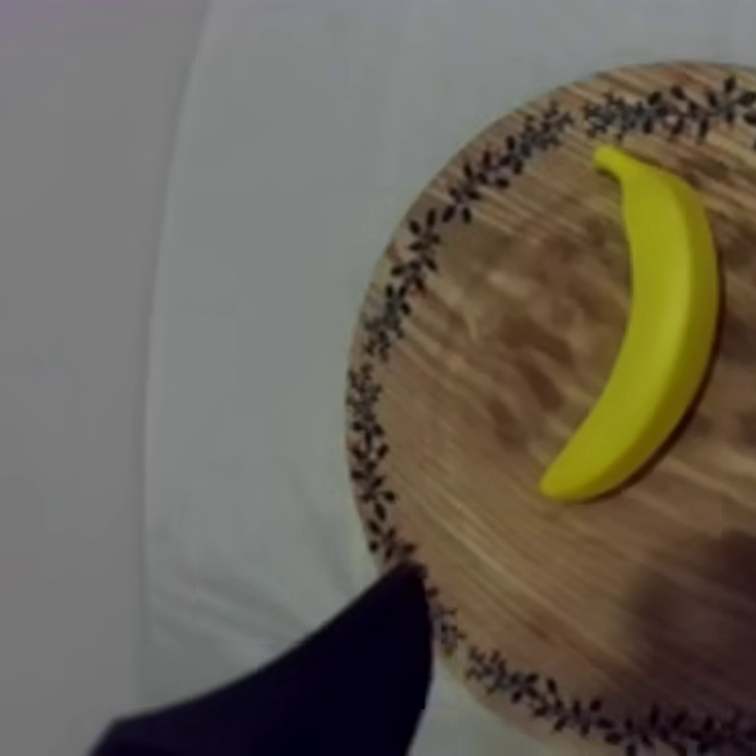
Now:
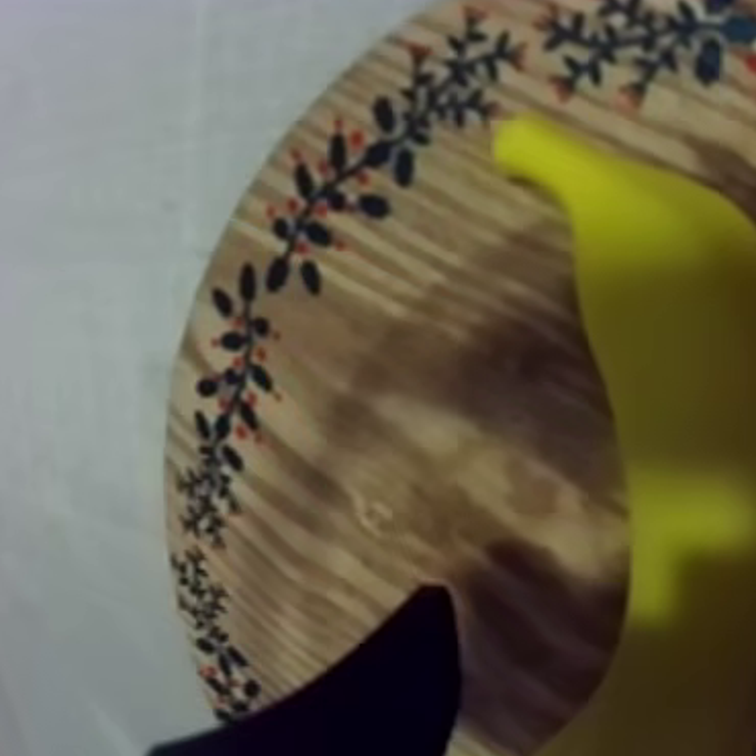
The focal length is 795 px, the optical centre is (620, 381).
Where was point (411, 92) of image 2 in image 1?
[523, 134]
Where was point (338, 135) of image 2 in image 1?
[487, 151]
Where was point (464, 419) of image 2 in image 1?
[534, 279]
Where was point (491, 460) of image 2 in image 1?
[544, 300]
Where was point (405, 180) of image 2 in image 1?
[517, 172]
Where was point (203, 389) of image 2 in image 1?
[394, 272]
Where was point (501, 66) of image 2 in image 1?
[566, 125]
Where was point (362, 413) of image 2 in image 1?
[482, 281]
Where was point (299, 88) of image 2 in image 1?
[467, 130]
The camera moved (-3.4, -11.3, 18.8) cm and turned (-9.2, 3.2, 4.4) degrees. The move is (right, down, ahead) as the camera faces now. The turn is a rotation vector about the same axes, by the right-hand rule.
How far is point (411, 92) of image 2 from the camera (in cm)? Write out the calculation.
Match in image 1: (523, 134)
Lens distortion: too large to triangulate
Estimated depth: about 16.2 cm
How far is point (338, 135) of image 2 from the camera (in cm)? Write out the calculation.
Match in image 1: (487, 151)
Lens distortion: too large to triangulate
Estimated depth: about 17.0 cm
